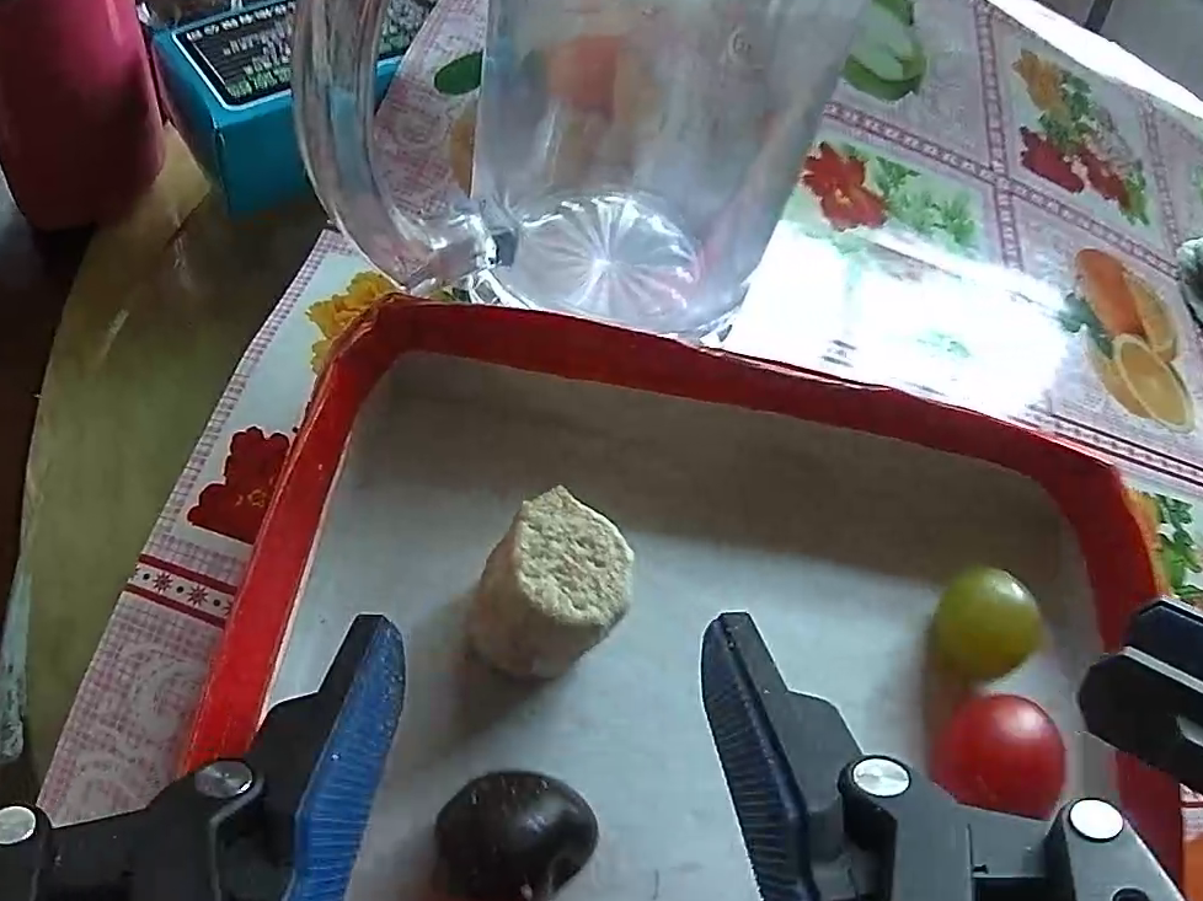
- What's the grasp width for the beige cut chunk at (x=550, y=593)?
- Best guess: 24 mm.
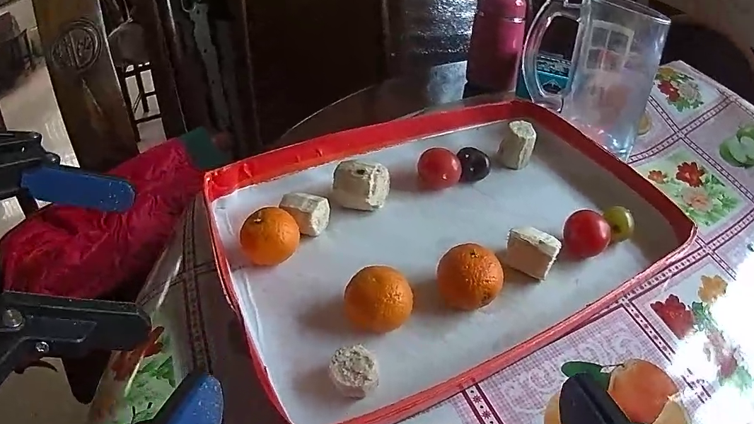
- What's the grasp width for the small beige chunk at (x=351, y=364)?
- Best guess: 22 mm.
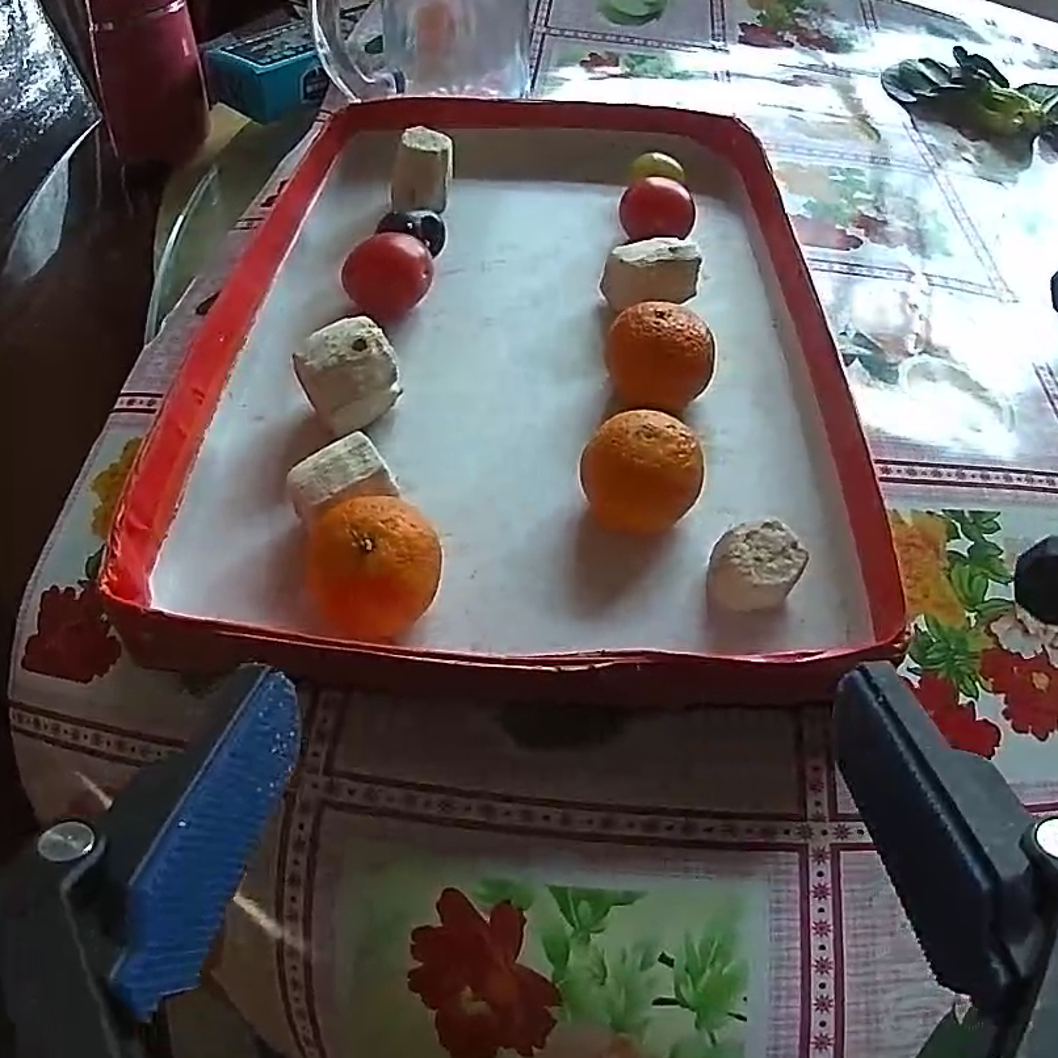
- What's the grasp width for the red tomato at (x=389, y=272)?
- Best guess: 34 mm.
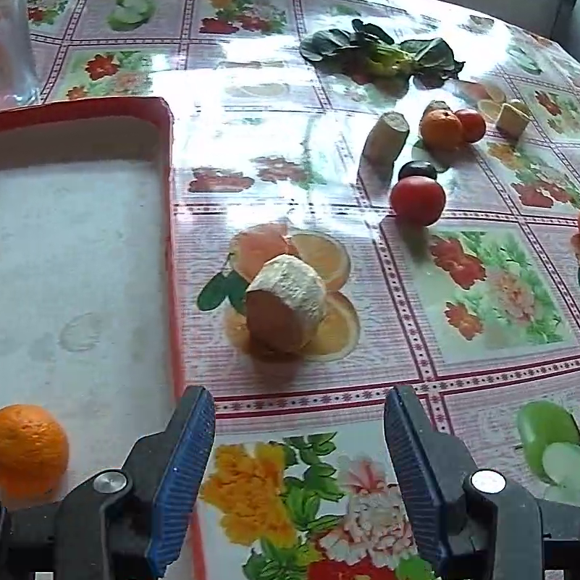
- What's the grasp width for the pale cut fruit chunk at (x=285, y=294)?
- Best guess: 34 mm.
